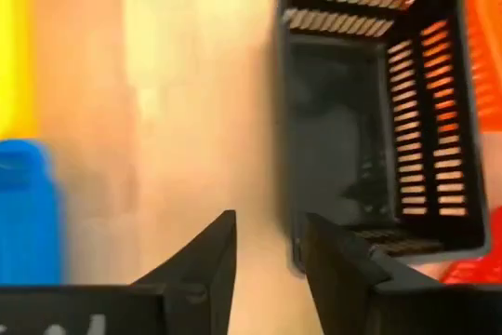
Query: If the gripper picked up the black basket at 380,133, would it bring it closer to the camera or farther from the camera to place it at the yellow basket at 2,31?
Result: closer
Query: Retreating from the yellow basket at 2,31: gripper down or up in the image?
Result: down
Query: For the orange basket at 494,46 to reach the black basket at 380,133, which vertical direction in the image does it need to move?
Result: down
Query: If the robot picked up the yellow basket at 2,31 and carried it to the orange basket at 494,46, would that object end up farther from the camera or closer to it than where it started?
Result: farther
